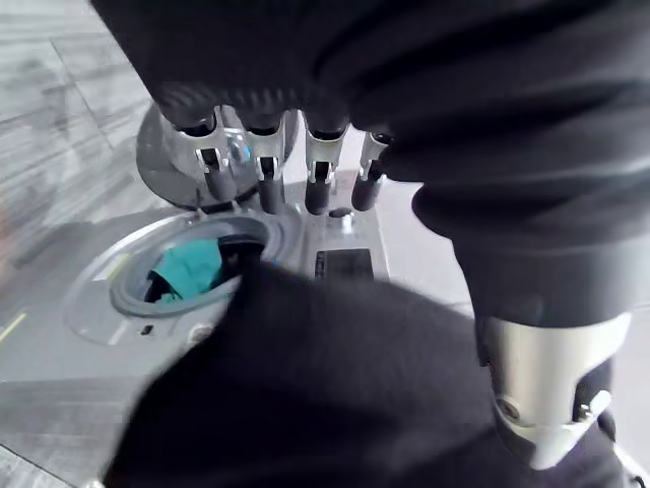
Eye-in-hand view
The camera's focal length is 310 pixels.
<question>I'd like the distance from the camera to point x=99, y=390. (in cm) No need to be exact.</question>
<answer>38</answer>
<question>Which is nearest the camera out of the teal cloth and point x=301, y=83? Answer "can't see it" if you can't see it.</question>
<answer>point x=301, y=83</answer>
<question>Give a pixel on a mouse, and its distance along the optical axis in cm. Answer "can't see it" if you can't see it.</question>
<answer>can't see it</answer>
